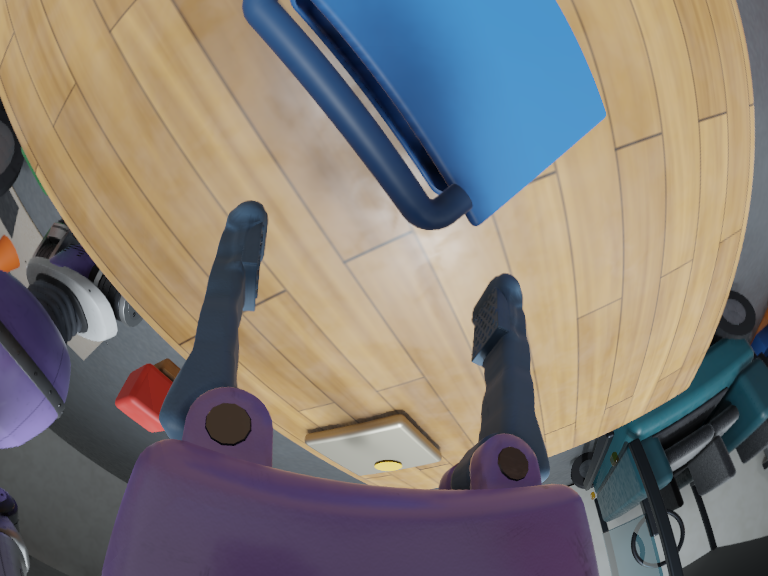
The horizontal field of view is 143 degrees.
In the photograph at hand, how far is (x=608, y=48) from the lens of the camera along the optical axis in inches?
5.12

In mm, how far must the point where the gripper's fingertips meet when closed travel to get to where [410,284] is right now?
122

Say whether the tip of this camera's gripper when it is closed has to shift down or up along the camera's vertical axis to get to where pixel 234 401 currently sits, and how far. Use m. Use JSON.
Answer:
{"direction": "down", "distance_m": 0.034}

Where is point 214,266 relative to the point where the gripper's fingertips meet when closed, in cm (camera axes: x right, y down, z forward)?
(-5.1, 0.5, -5.0)

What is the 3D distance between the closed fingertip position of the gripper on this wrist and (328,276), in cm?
12.3

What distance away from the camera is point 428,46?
3.49 inches

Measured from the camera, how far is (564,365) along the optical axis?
1.075ft

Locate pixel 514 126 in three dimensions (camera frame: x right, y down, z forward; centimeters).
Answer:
(5.6, -6.9, 11.1)

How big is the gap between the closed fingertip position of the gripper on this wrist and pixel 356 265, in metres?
0.111

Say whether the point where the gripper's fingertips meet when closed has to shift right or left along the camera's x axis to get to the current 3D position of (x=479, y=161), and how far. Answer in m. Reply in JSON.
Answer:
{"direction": "right", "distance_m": 0.040}

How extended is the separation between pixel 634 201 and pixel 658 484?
2.001 meters

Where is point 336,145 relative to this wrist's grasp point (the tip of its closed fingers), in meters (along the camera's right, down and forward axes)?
(-0.030, -0.083, 0.052)

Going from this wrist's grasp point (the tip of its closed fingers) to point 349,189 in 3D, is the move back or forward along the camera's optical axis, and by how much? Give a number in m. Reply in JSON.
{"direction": "forward", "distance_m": 0.071}

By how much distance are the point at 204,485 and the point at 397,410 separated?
0.368 m

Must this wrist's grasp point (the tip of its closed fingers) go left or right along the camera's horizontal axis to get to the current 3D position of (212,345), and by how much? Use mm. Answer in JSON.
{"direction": "left", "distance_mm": 39}

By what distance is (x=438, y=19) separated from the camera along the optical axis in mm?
84

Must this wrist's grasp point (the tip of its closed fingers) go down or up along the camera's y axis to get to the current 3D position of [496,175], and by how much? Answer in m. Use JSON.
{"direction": "up", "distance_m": 0.036}

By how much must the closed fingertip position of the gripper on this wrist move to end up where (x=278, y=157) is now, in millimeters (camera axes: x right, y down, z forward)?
(-71, -79, 56)

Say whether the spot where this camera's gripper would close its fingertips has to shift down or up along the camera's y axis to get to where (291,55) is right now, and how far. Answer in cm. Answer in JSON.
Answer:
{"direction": "up", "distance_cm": 5.9}

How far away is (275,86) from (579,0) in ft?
0.719
